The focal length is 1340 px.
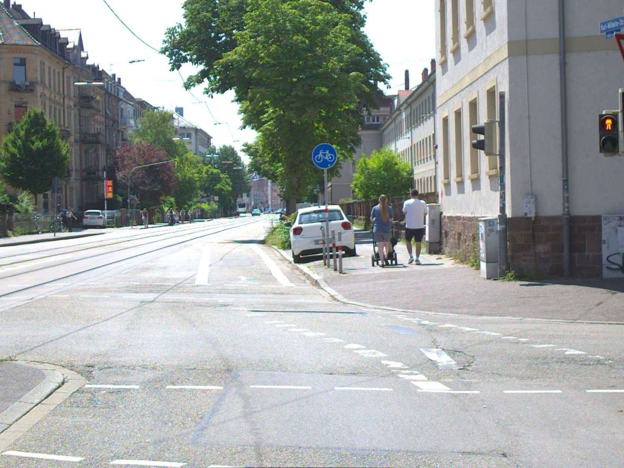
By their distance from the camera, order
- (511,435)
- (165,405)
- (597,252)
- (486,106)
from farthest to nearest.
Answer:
(486,106)
(597,252)
(165,405)
(511,435)

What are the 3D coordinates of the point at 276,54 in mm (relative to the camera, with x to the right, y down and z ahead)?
(-1348, -6807, 50988)

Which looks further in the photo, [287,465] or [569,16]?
[569,16]

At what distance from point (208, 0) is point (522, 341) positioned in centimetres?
4988

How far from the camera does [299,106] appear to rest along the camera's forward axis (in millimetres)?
51915

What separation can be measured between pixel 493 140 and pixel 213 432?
18.6 metres

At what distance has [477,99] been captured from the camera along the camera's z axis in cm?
2924

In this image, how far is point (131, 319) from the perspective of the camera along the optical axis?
18.0m

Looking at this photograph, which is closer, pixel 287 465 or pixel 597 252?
pixel 287 465

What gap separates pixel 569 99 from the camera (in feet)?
75.5

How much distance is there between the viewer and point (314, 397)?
35.0 feet

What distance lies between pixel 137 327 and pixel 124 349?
8.97 ft

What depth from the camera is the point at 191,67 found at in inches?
2393

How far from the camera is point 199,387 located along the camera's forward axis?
37.1 feet

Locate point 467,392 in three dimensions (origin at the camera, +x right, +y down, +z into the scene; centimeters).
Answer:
(133, 134, 1140)

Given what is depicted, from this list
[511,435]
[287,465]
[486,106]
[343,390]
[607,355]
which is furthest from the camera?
[486,106]

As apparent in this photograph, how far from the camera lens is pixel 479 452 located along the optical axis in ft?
27.9

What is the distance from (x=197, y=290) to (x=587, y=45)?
8.12m

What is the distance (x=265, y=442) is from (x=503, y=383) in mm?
3744

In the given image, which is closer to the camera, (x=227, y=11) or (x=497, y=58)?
(x=497, y=58)

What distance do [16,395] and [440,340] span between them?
6011 millimetres

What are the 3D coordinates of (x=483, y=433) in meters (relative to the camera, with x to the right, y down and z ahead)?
(1.19, 1.37, 9.26)

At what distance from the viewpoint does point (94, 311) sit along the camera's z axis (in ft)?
62.6
